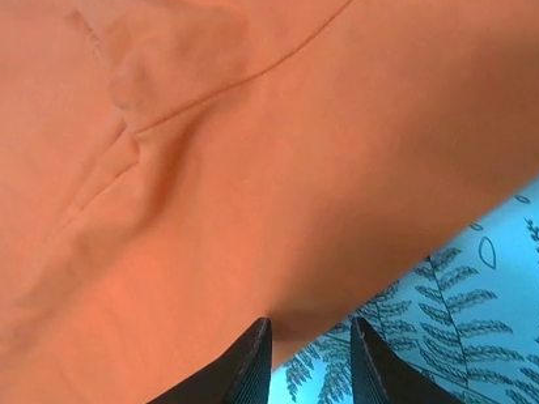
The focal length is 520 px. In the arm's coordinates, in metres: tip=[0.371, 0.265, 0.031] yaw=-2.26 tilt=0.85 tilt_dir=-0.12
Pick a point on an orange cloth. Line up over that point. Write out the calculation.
Orange cloth: at (199, 139)
Spot straight below the gripper: (332, 318)
Gap right in the image ≈ -0.047 m
Gap up in the image ≈ 0.055 m
Image right, in the arm's axes = (cos(yaw), sin(yaw)) = (cos(-2.26), sin(-2.26)) = (-0.636, -0.772)
Image up, in the arm's axes = (-sin(yaw), cos(yaw)) = (0.772, -0.636)
Move = gap right × image right + gap up × image up = -0.047 × (-0.636, -0.772) + 0.055 × (0.772, -0.636) = (0.072, 0.001) m
Target = tip + move = (0.371, 0.265) + (0.072, 0.001) = (0.443, 0.266) m
Distance to move = √(0.072² + 0.001²) = 0.072 m
Lined up to begin with (within 0.02 m)? 0.072 ≥ 0.02, so no
